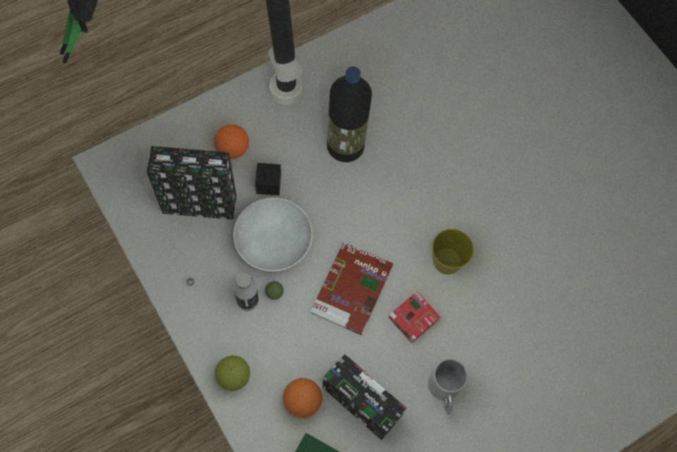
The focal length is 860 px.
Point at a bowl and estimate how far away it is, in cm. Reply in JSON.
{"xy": [273, 234], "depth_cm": 190.2}
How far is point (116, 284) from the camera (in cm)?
252.1
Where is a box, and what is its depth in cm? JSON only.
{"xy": [414, 317], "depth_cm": 182.0}
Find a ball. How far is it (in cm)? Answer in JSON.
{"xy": [274, 290], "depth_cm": 181.7}
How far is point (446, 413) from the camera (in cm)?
172.8
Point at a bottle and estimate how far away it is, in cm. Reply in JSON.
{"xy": [246, 292], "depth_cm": 173.7}
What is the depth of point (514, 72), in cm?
208.9
